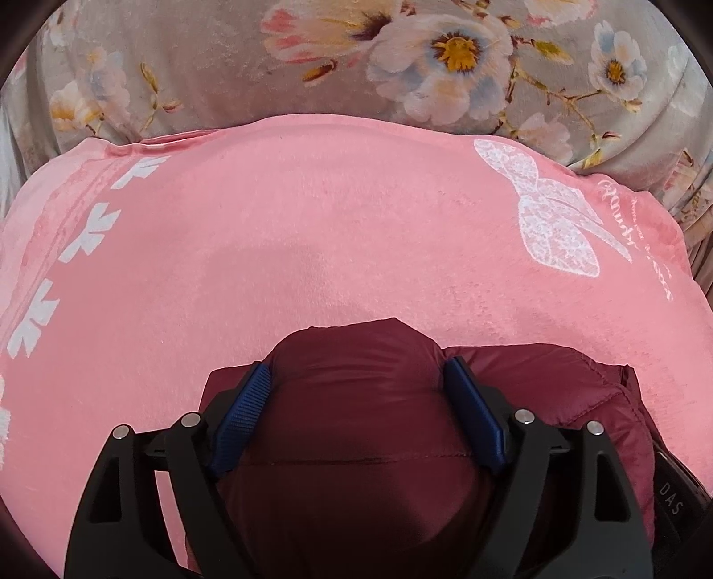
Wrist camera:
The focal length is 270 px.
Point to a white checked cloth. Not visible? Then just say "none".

none

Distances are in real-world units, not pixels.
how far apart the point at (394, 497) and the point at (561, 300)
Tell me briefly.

Roughly 20.4 centimeters.

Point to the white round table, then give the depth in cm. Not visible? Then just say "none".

none

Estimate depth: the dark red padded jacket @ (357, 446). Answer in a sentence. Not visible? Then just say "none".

I'd estimate 8.3 centimeters.

